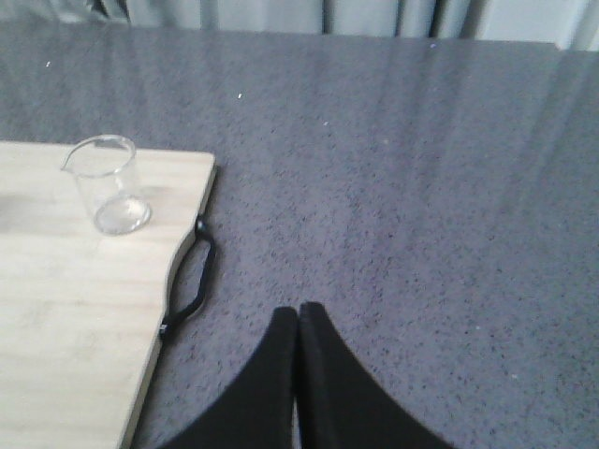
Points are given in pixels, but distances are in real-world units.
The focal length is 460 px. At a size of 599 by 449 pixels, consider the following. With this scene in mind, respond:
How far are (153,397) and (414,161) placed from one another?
329 millimetres

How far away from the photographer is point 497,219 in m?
0.41

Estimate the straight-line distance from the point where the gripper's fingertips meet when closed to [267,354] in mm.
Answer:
30

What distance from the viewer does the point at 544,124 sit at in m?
0.53

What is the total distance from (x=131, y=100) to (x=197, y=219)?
25.1cm

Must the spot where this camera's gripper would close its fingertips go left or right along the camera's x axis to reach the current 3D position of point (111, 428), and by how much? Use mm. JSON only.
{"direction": "left", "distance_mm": 105}

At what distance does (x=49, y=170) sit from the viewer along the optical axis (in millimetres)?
422

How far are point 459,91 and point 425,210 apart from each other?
24.3 centimetres

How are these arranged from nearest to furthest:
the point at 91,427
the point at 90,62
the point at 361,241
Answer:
1. the point at 91,427
2. the point at 361,241
3. the point at 90,62

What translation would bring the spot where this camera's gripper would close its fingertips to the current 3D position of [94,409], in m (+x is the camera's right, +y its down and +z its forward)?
(-0.118, 0.078, 0.143)

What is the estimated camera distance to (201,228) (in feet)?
1.25

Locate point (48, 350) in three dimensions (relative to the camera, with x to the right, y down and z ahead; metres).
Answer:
(-0.159, 0.085, 0.288)

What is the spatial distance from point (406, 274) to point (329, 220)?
85 mm

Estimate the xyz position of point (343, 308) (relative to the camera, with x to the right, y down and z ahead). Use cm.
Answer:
(3.0, 7.0, 34.0)

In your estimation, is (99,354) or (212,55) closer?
(99,354)

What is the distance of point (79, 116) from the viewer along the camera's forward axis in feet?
1.72

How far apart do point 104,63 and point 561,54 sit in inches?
25.37

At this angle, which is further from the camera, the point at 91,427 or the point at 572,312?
the point at 572,312

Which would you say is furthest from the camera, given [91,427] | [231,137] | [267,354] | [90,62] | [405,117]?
[90,62]

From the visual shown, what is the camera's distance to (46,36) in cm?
67.5

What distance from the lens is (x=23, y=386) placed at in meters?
0.27

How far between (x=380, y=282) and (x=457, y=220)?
0.11m

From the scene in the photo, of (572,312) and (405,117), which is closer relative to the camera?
(572,312)

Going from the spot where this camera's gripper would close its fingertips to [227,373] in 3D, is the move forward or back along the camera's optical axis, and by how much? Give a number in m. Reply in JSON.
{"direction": "forward", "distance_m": 0.181}

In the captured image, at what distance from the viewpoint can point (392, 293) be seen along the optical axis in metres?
0.35

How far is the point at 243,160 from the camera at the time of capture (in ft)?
1.55

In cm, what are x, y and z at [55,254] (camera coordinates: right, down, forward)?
(-18.6, 3.0, 34.7)
